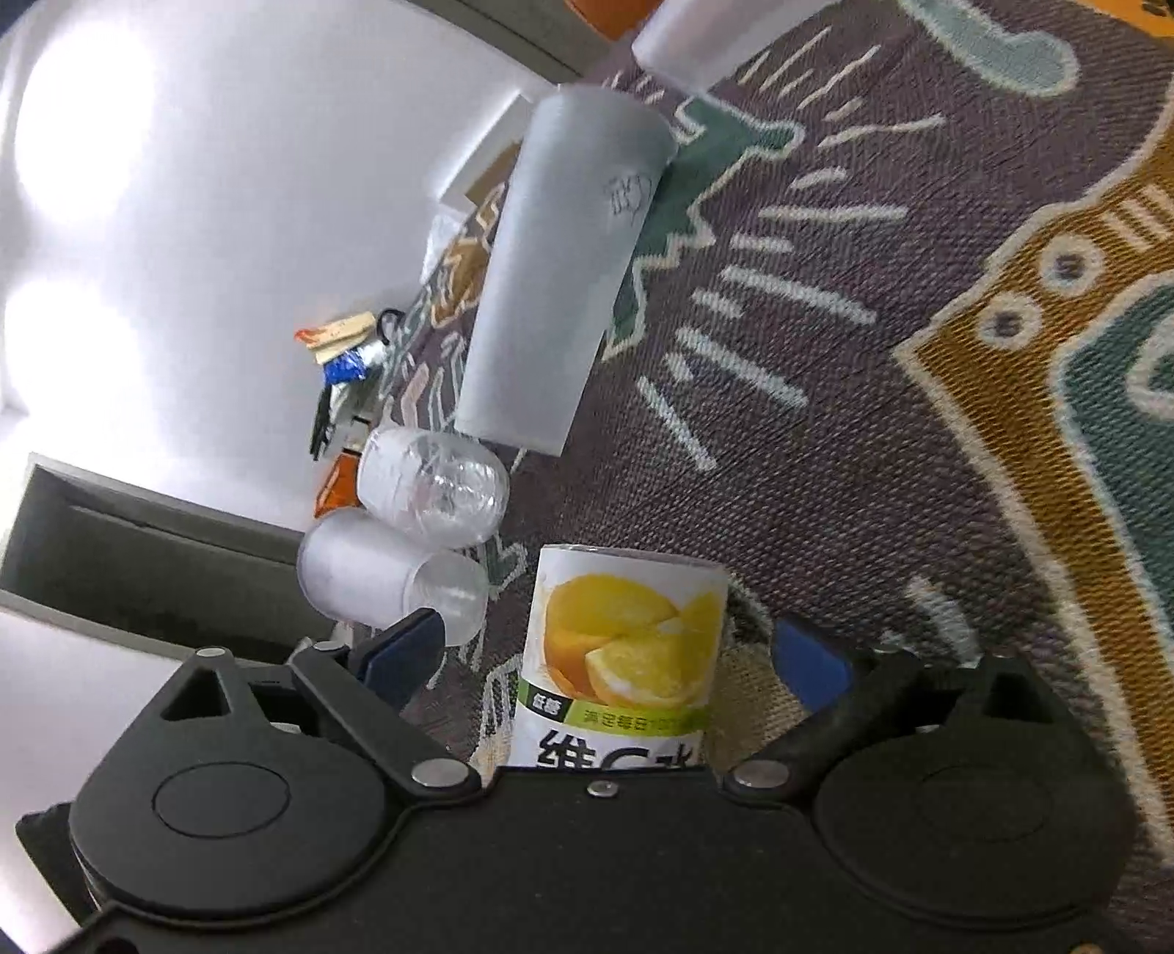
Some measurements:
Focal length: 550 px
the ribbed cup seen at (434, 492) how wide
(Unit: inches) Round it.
2
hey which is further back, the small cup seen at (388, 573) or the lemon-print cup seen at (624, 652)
small cup
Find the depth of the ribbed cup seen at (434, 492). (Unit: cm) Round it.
27
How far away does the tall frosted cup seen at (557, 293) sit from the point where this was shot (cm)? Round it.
24
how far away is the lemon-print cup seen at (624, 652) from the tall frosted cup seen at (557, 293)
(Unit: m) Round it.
0.18
